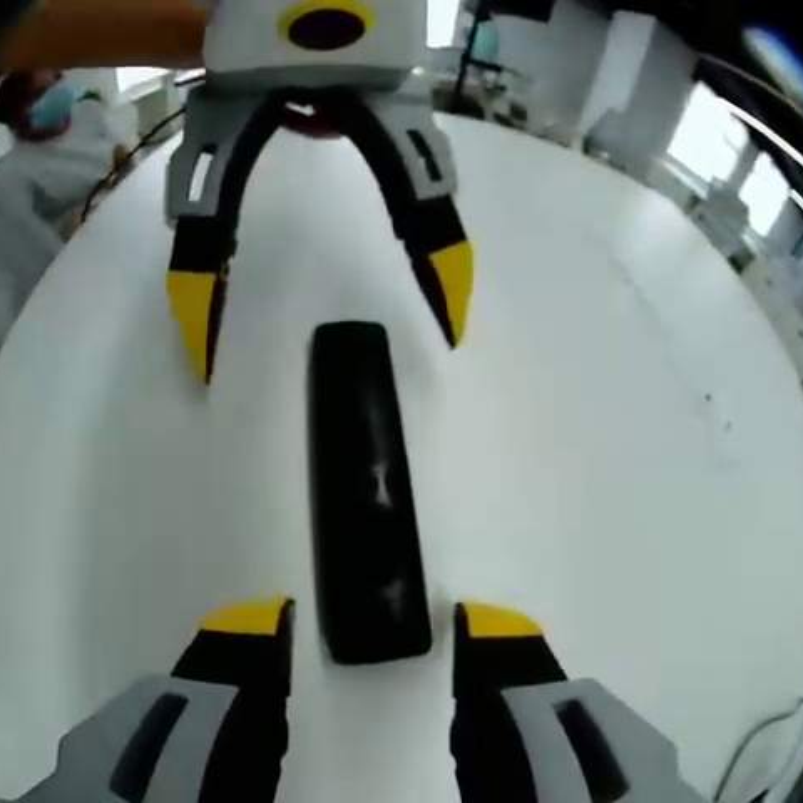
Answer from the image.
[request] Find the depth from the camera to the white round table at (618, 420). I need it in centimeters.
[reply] 17.4 cm
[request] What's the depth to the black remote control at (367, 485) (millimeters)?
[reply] 131 mm
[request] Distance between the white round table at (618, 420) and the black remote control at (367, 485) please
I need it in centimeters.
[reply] 15.8 cm
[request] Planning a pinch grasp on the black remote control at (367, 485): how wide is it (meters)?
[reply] 0.038 m
